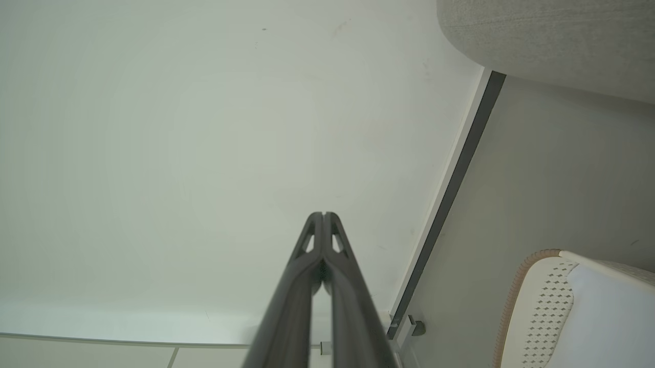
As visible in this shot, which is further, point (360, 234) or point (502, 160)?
point (360, 234)

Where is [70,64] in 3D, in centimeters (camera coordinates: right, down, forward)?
(-57.9, -31.6, 53.3)

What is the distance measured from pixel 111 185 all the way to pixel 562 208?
1.09m

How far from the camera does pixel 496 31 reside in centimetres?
24.6

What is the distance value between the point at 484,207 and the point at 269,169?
600mm

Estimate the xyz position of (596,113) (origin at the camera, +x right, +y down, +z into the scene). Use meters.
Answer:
(0.470, -0.156, 0.408)

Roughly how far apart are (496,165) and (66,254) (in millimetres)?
1374

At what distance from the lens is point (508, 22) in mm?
222

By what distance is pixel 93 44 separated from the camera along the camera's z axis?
0.52m

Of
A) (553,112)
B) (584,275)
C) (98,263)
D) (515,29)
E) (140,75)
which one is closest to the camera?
(515,29)

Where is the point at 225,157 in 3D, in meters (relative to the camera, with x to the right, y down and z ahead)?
(-0.273, -0.126, 0.681)

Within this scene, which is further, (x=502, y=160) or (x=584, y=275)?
(x=502, y=160)

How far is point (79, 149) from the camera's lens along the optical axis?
637 millimetres

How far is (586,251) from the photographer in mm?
417

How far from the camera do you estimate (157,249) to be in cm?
83.5

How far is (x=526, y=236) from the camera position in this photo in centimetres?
54.1

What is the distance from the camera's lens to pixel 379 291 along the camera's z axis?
1.03 meters

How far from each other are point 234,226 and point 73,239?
0.54m

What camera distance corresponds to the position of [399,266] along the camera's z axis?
95.6 cm

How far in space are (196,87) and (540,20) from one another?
2.072 ft

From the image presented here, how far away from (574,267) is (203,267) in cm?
98.5

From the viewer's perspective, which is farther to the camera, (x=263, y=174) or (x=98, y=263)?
(x=98, y=263)

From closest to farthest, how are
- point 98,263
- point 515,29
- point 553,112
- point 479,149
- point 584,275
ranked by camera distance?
point 515,29, point 584,275, point 553,112, point 479,149, point 98,263
